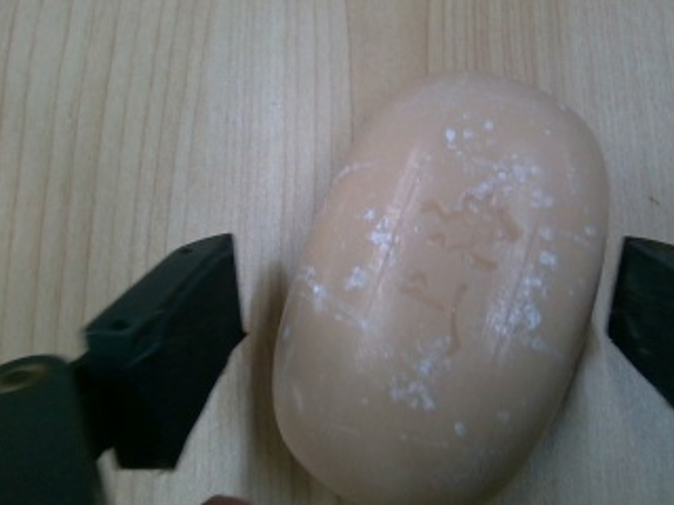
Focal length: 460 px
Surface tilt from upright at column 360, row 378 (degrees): 79
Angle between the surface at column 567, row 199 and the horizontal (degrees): 16
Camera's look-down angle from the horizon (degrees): 79
